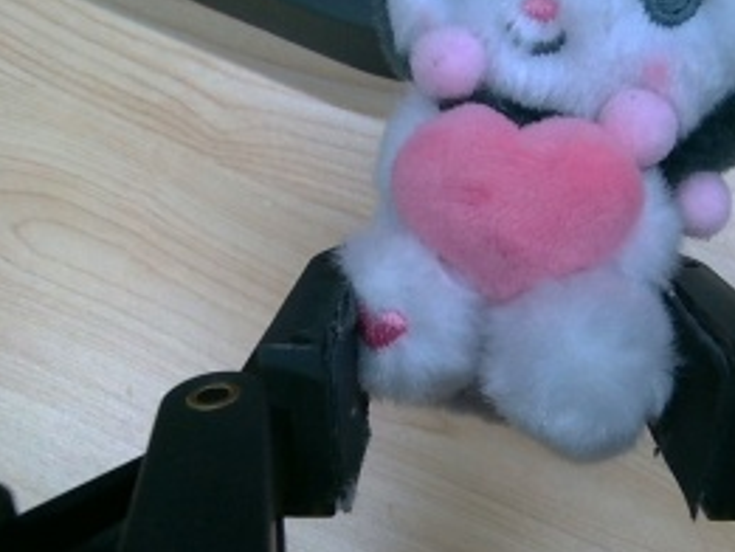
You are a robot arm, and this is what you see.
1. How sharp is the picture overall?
The image is somewhat soft and slightly blurry, with little fine detail.
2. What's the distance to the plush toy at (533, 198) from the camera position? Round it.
0.06 metres
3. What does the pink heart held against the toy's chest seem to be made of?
soft plush fabric
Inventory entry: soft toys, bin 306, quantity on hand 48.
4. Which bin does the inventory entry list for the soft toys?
bin 306
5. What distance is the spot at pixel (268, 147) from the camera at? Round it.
0.20 metres
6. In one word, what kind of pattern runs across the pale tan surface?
woodgrain
